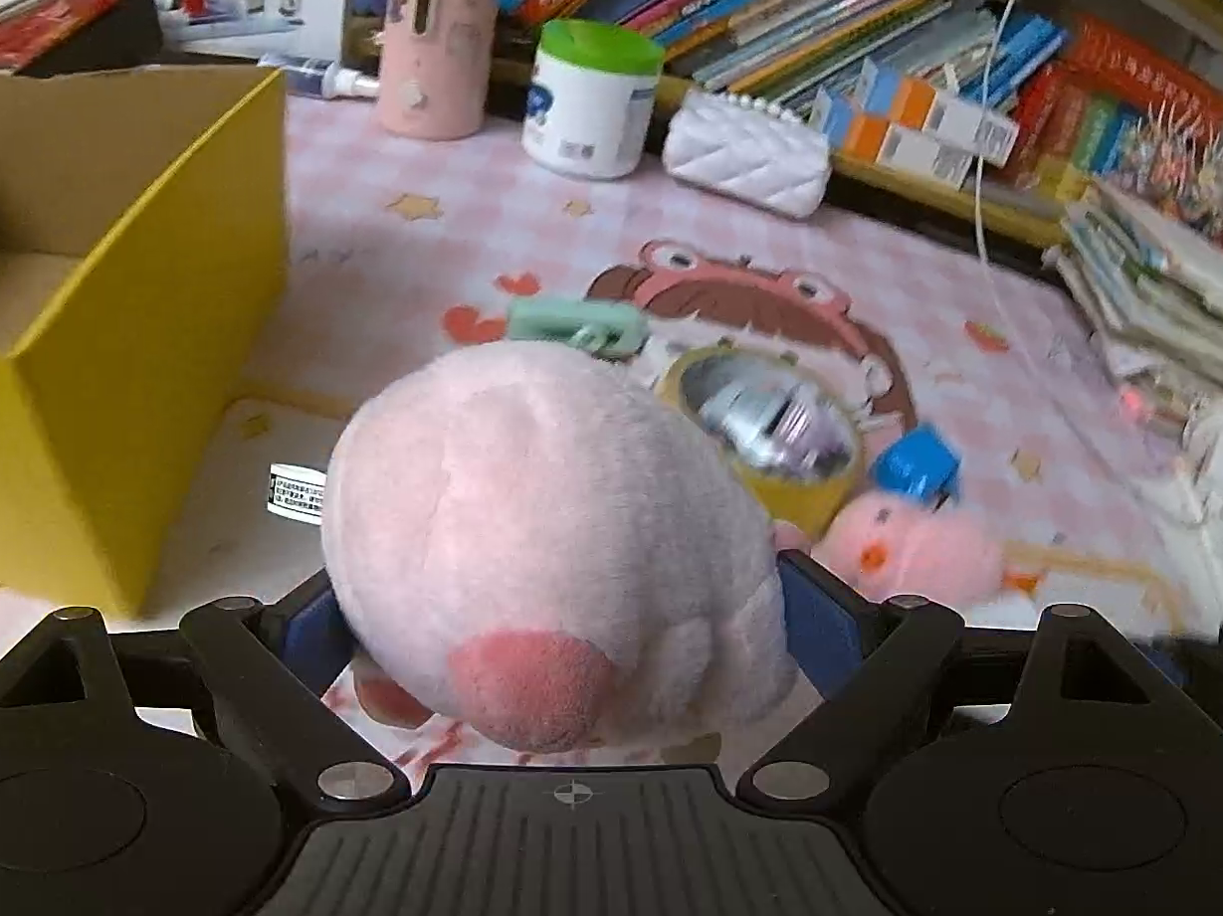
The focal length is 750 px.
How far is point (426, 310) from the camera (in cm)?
37.3
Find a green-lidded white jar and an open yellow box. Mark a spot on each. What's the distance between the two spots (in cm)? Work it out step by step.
Green-lidded white jar: pixel (589, 100), depth ≈ 48.5 cm
Open yellow box: pixel (77, 334), depth ≈ 16.2 cm
Offset in the image plane ≈ 22.9 cm
Depth offset = 48.5 - 16.2 = 32.3 cm
Total distance = sqrt(offset in the image plane^2 + depth offset^2) = sqrt(22.9^2 + 32.3^2) = 39.6 cm
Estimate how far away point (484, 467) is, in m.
0.105
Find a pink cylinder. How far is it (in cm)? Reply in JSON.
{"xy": [440, 26], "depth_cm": 47.6}
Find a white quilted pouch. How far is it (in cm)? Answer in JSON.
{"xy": [748, 160], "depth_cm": 51.4}
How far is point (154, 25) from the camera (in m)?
0.610
